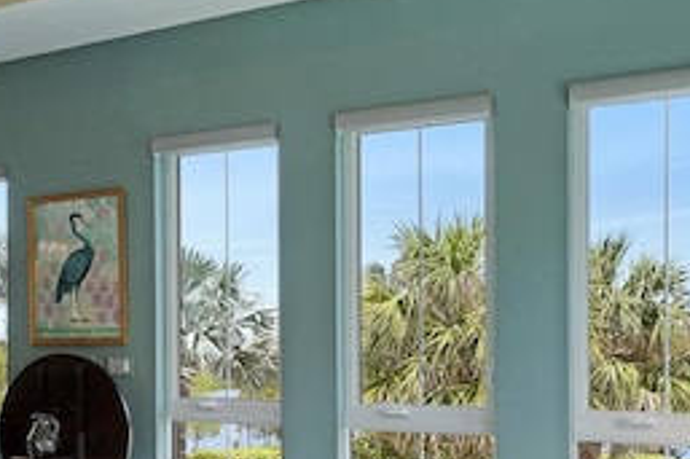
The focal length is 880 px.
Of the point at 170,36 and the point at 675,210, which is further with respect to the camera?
the point at 170,36

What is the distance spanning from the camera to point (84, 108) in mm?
4928

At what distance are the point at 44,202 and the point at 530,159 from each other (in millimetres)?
2684

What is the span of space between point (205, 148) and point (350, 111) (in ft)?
2.69

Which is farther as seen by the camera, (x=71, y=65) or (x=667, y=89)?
(x=71, y=65)

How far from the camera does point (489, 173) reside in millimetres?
4104

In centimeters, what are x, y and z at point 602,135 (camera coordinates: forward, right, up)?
(399, 105, 37)

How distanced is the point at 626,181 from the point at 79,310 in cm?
286

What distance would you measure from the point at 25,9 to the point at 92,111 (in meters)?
0.69

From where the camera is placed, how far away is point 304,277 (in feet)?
14.2

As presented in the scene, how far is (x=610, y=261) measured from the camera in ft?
12.8

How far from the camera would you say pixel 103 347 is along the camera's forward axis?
15.5 feet

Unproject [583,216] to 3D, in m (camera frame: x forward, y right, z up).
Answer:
(3.94, 0.98, 0.03)

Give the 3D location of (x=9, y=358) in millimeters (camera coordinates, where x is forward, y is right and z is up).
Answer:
(5022, -2021, -766)

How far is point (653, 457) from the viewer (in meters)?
3.73

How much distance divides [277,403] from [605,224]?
1714 millimetres

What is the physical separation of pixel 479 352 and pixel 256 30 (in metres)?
1.94

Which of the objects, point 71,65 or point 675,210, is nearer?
point 675,210

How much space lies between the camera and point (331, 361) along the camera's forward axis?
421cm

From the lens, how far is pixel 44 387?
4.69 metres

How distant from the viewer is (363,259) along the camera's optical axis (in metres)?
4.31
